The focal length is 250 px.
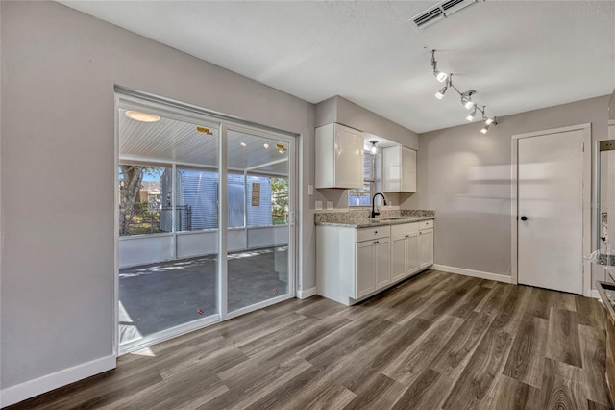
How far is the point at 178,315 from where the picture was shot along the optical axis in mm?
2467

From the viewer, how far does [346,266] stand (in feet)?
9.96

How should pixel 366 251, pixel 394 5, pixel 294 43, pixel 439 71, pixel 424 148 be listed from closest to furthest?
pixel 394 5
pixel 294 43
pixel 439 71
pixel 366 251
pixel 424 148

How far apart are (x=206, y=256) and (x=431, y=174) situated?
4103 mm

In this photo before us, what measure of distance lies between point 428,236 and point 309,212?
7.84 feet

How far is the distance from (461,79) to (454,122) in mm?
1661

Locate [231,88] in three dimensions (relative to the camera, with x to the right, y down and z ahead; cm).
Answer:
(-79, -120, 257)

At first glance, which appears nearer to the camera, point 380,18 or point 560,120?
point 380,18

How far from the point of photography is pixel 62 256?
66.9 inches

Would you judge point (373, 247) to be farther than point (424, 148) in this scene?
No

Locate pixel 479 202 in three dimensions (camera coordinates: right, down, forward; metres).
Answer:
(2.83, -0.04, 4.09)

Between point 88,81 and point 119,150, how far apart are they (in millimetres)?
515

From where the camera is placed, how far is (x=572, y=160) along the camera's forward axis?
3.35 m

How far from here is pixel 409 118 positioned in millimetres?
4000

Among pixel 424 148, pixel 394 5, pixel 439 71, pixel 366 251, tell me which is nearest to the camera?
pixel 394 5

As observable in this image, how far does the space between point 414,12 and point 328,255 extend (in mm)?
2582

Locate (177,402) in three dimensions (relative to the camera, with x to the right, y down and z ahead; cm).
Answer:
(-80, 122, 154)

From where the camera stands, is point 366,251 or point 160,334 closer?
point 160,334

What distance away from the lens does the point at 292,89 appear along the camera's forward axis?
2998 millimetres

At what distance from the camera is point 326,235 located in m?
3.32

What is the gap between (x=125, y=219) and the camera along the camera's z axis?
2119 mm

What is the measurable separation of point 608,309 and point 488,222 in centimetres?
292

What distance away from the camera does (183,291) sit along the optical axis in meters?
2.59
